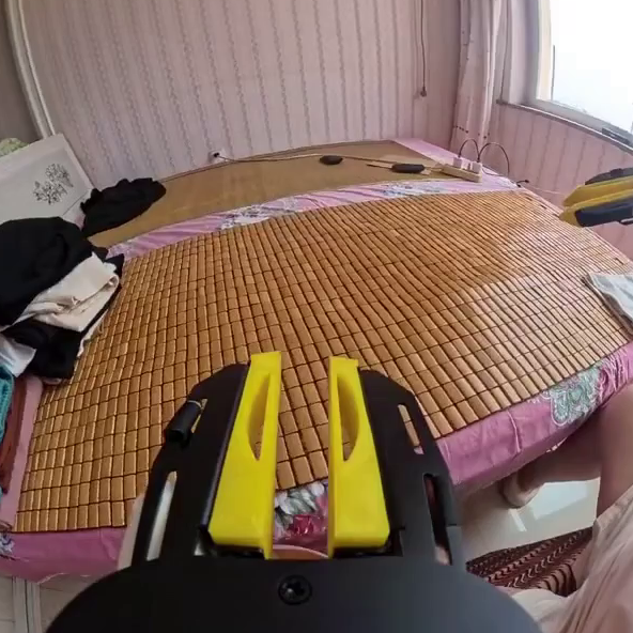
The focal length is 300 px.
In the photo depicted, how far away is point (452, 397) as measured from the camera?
46.7 centimetres

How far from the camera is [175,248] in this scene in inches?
37.38

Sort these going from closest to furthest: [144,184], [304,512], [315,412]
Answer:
[304,512], [315,412], [144,184]

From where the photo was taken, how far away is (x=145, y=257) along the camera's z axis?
93.9cm

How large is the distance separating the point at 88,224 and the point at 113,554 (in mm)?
1529

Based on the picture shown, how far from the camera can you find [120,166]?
1650 millimetres

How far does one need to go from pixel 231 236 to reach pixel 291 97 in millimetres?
1409

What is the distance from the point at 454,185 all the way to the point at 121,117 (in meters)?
1.98

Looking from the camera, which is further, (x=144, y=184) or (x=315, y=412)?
(x=144, y=184)

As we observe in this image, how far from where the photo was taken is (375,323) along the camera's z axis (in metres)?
0.61

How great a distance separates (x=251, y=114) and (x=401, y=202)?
1.32 meters

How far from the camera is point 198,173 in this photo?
5.661ft

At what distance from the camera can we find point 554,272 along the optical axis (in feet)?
2.40

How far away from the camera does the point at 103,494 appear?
35.8 cm

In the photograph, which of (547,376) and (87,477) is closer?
(87,477)

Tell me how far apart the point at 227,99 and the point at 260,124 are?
276 millimetres

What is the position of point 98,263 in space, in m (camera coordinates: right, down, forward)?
(-0.499, -0.137, 0.586)

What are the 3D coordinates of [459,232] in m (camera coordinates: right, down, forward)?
(0.458, -0.278, 0.901)

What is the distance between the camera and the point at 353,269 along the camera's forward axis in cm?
76.4

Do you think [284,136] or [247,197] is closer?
[247,197]

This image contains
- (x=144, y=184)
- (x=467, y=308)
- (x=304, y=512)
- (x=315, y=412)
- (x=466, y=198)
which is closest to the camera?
(x=304, y=512)

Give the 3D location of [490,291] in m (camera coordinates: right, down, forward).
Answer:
(0.423, -0.070, 0.670)

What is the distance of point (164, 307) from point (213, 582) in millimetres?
766
